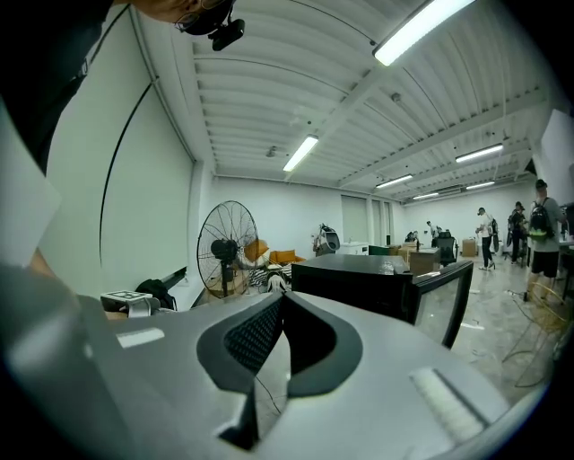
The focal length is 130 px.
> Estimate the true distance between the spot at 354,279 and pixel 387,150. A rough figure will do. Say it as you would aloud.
three hundred ninety-seven centimetres
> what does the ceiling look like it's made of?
It looks like white-painted corrugated metal sheeting.
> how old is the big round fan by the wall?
Can't tell the fan's age from a photo.
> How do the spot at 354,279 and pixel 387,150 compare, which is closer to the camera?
the spot at 354,279
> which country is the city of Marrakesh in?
Morocco
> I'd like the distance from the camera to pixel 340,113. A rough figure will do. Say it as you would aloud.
one hundred seventy-four centimetres
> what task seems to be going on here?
Not clear, but the gripper is over a grey surface while someone leans in close by and others stand around the room.
